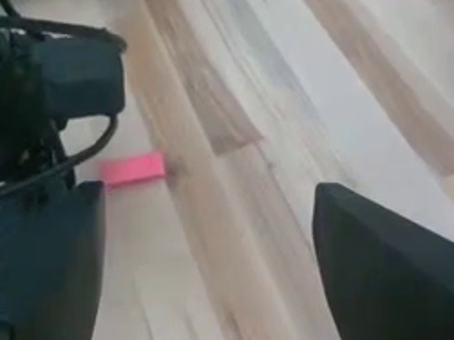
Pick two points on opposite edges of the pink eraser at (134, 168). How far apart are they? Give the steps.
Physical size ≈ 5.1 cm
Edge pixels: (101, 175), (163, 163)
Size in pixels = √((163 − 101)² + (175 − 163)²) = 63 px
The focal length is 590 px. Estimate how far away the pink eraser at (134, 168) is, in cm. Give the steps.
Distance from the camera = focal length × physical size / size in pixels = 590 × 5.1 / 63 = 47.8 cm
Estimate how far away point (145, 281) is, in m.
0.412
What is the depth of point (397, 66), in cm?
47.1
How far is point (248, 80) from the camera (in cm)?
49.7
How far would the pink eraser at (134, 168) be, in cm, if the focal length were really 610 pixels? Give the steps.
Distance from the camera = focal length × physical size / size in pixels = 610 × 5.1 / 63 = 49.4 cm
